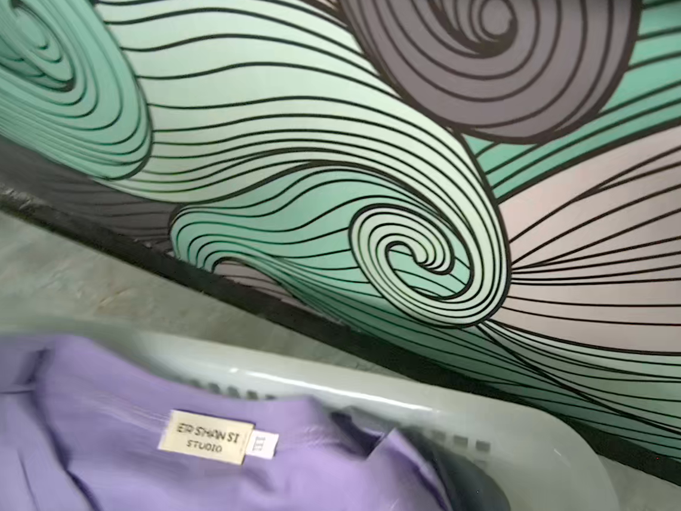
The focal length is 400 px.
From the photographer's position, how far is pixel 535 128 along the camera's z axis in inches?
7.03

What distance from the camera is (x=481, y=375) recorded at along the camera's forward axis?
0.32m

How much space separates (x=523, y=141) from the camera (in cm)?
18.5

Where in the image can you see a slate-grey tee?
(478, 504)

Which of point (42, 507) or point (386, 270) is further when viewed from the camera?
point (386, 270)

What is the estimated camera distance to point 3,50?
0.37 m

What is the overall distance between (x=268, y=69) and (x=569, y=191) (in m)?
0.17

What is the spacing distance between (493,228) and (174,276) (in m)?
0.32

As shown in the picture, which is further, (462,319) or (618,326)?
(462,319)

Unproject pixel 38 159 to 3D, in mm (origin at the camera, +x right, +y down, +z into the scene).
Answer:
(-278, -82, 462)

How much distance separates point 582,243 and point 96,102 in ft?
1.16

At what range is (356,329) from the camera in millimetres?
376

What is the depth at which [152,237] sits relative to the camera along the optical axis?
0.45 m

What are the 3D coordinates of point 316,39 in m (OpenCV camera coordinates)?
(-0.009, -0.100, 0.216)

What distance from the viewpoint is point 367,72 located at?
8.31 inches

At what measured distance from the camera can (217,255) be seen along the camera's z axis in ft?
1.35

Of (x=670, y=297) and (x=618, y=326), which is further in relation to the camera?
(x=618, y=326)

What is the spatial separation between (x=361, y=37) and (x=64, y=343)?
0.23m
